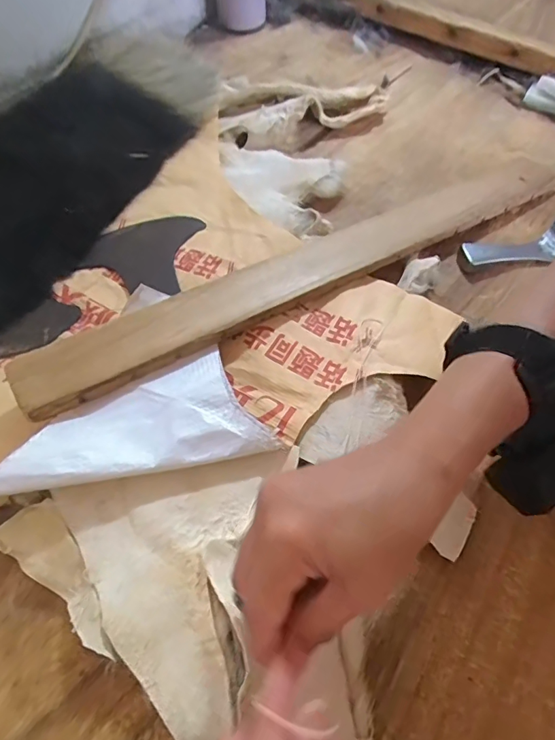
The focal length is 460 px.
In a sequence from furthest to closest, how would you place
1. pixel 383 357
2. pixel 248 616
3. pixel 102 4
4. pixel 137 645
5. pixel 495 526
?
pixel 102 4, pixel 383 357, pixel 495 526, pixel 137 645, pixel 248 616

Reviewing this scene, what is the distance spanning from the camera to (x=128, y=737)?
23.5 centimetres

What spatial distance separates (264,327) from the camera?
13.60 inches

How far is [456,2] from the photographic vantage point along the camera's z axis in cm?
57.1

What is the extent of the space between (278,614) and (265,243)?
282 millimetres

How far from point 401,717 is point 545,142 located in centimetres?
53.1

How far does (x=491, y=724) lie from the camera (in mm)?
237

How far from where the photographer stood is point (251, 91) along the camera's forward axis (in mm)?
496

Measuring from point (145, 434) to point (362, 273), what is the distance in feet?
0.678

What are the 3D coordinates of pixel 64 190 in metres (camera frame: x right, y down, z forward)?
(-0.191, -0.161, 0.417)

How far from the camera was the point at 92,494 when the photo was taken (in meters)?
0.282

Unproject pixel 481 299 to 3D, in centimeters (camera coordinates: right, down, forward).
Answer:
(16.6, -5.7, 37.7)

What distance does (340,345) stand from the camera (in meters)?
0.337

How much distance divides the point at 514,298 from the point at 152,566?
329 millimetres

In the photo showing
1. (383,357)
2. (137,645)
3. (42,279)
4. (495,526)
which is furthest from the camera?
(42,279)

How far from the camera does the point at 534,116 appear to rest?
50.4 cm

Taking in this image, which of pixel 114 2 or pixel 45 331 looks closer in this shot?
pixel 45 331

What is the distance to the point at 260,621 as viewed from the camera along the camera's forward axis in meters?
0.197

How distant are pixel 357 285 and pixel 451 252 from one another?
10.7 centimetres

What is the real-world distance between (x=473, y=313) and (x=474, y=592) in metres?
0.208

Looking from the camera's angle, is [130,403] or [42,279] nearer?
[130,403]

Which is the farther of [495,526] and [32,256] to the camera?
[32,256]

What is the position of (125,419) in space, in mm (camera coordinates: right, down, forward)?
(-96, 32, 293)
